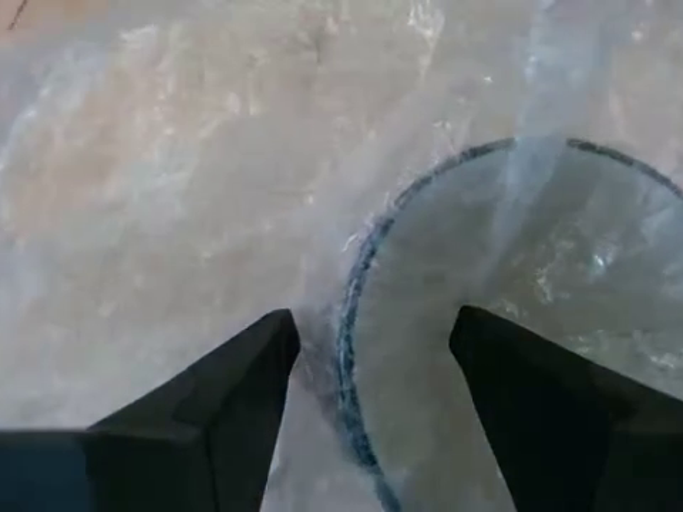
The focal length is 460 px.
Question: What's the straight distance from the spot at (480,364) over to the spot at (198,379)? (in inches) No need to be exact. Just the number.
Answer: 2

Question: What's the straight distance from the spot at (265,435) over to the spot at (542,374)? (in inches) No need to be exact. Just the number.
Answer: 2

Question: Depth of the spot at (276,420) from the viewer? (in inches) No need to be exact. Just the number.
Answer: 4

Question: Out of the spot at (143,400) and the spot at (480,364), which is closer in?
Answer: spot at (143,400)

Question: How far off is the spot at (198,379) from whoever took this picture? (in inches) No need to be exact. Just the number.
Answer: 3

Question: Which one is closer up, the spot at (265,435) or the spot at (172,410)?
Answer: spot at (172,410)

